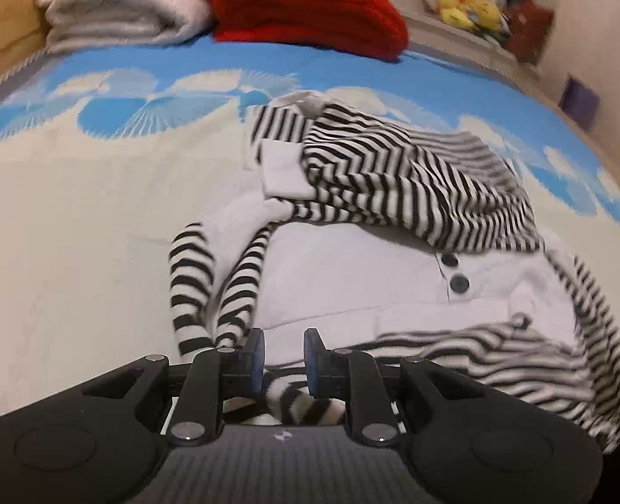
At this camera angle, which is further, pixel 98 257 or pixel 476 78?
pixel 476 78

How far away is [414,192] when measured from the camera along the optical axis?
1.090ft

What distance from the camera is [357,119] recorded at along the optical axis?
447 millimetres

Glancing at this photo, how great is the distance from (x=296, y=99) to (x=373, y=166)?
20.0cm

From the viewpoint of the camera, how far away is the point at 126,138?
40.9 centimetres

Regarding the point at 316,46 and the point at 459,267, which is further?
the point at 316,46

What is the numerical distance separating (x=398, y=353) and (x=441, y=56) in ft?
4.46

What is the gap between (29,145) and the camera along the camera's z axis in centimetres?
37.1

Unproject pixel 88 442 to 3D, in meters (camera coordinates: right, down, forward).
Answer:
(-0.043, 0.038, 0.045)

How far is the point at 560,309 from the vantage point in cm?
32.9

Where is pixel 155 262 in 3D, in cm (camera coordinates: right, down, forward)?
(-14.6, 1.0, 28.3)

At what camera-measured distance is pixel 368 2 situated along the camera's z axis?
71.3 centimetres

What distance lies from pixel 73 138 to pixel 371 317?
0.51 metres

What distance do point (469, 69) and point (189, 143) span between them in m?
1.26

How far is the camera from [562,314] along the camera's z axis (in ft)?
1.06

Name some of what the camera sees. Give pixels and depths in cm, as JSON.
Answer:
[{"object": "striped garment", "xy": [382, 237], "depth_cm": 34.9}, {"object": "folded red knit", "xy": [307, 13], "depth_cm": 74.7}, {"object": "folded cream blanket", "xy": [119, 13], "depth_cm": 64.6}]

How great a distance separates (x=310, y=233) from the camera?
333mm

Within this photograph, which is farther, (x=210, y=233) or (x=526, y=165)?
(x=526, y=165)
